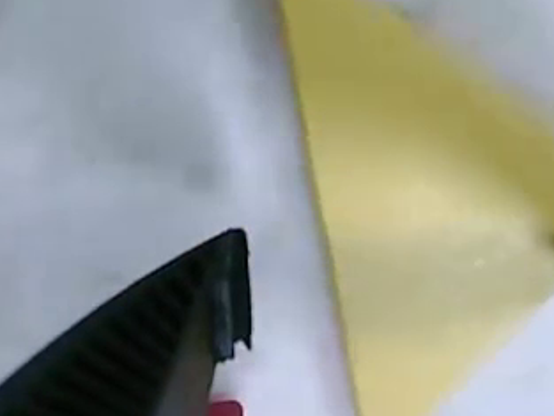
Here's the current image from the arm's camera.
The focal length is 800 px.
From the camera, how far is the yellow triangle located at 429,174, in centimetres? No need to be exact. 13 centimetres
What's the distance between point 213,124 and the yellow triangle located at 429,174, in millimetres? 35 millimetres
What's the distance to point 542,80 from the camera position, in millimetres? 121 millimetres
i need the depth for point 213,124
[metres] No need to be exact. 0.13 metres
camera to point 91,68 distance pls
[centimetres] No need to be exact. 12 centimetres
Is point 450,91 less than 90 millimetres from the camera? No
